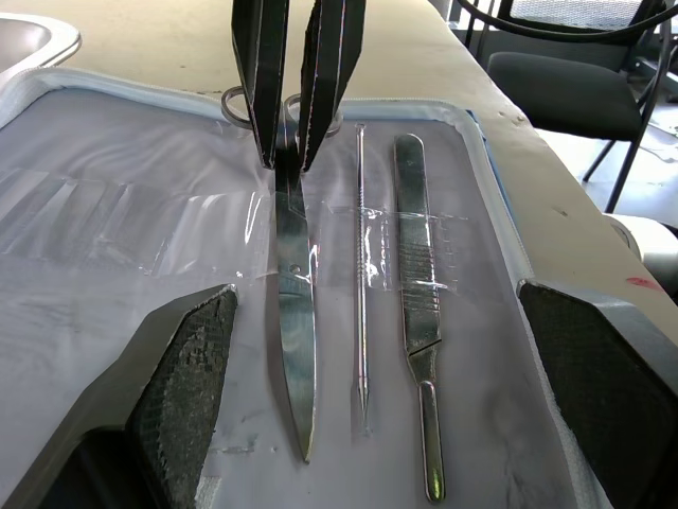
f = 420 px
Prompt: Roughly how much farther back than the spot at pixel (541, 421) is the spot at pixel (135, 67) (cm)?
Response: Depth difference is 15.4 centimetres.

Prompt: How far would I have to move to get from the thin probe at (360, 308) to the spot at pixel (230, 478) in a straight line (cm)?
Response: Straight line: 4.8 centimetres.

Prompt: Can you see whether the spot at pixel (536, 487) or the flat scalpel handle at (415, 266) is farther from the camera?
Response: That's the flat scalpel handle at (415, 266).

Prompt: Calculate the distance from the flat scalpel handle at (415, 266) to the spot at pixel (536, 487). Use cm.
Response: Somewhere around 5.9 centimetres.

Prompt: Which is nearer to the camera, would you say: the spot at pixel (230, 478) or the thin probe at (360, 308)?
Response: It's the spot at pixel (230, 478).

